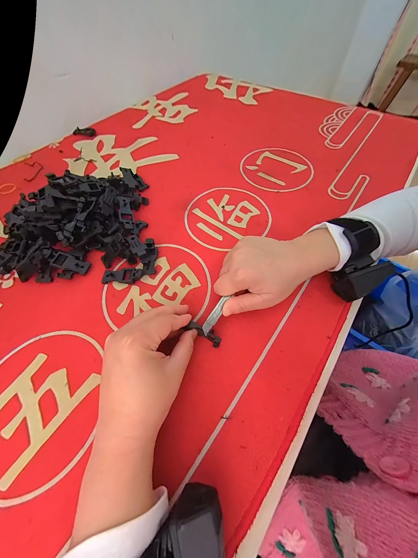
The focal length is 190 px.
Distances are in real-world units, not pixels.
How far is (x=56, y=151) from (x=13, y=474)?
1.793 ft

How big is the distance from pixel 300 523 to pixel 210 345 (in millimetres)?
281

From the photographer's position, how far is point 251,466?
6.49 inches

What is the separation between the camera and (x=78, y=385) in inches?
7.87

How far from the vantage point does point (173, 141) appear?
0.434 meters

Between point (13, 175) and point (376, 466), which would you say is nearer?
point (376, 466)

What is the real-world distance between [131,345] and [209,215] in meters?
0.242

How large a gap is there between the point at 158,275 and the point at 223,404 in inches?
6.79

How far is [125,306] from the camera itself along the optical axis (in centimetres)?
24.4

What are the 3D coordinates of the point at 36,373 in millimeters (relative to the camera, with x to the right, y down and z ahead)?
(-188, 103, 207)

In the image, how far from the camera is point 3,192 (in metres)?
0.361

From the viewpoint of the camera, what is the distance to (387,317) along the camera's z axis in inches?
29.76

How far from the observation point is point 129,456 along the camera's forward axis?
0.129m

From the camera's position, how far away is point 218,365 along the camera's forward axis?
208 mm

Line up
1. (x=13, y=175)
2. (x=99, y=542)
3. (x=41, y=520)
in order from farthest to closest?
(x=13, y=175) → (x=41, y=520) → (x=99, y=542)

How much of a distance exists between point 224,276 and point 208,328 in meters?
0.061

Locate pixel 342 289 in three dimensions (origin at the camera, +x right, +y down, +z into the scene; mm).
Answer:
(157, 12, 224)

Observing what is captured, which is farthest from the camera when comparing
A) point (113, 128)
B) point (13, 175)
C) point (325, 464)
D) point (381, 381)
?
point (113, 128)

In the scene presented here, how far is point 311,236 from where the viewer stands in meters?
0.229

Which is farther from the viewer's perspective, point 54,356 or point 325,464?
point 325,464

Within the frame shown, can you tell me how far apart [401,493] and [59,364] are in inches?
13.29

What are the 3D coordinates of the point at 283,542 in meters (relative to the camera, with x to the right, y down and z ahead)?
(0.102, 0.357, 0.259)

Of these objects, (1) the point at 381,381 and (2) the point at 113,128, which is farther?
(2) the point at 113,128
